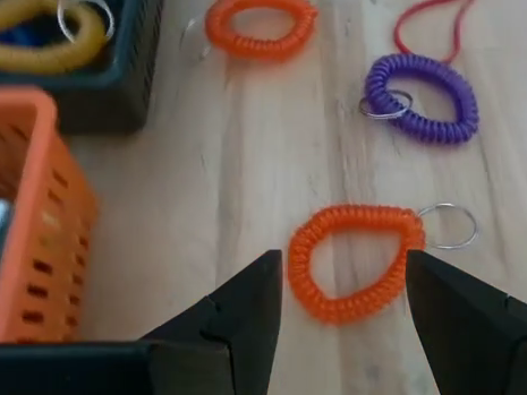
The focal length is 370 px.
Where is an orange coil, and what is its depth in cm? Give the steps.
Location: (340, 311)
Edges: (357, 205), (357, 320)
Apparent size = 320 - 205 = 115 px
Physical size ≈ 4.5 cm
Distance = focal length · physical size / apparent size = 370 · 4.5 / 115 = 14.5 cm
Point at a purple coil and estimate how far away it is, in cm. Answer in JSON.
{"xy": [433, 131], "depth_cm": 16.3}
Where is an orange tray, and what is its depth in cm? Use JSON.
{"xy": [9, 162], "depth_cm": 12.2}
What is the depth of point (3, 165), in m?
0.123
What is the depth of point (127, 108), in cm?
14.7
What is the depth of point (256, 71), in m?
0.180
